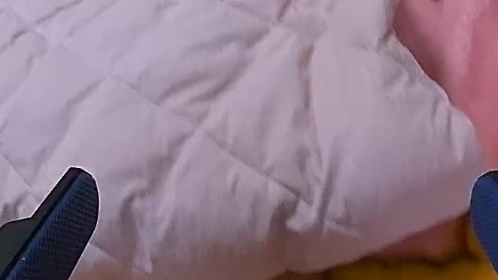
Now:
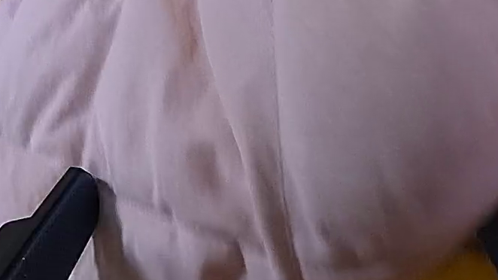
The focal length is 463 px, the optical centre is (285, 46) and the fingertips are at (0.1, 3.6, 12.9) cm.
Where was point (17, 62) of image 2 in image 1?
[175, 53]
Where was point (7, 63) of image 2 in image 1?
[163, 49]
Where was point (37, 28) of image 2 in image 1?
[195, 41]
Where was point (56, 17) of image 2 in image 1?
[211, 41]
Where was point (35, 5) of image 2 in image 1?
[193, 25]
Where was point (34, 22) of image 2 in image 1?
[193, 36]
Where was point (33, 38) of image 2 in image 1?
[191, 45]
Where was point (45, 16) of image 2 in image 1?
[203, 37]
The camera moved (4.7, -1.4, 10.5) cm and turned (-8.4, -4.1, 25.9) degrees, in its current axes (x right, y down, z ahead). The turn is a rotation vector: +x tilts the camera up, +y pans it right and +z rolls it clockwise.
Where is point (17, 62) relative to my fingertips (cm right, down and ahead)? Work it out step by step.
Match in image 1: (175, 53)
Lens distortion: too large to triangulate
Estimated depth ~ 13.9 cm
Right of the camera ~ -9.1 cm
Down from the camera ~ 0.6 cm
Offset = (right, down, depth) - fingertips = (-9.1, 0.6, 13.9) - (0.1, 3.6, 12.9) = (-9.2, -3.0, 1.0) cm
If I closed now, would that point be between the fingertips? no
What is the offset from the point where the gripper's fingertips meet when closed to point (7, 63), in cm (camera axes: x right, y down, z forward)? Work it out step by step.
Match in image 1: (163, 49)
Lens distortion: too large to triangulate
Estimated depth ~ 14.4 cm
Right of the camera ~ -9.9 cm
Down from the camera ~ 0.6 cm
Offset = (right, down, depth) - fingertips = (-9.9, 0.6, 14.4) - (0.1, 3.6, 12.9) = (-10.0, -3.0, 1.5) cm
If I closed now, would that point be between the fingertips? no
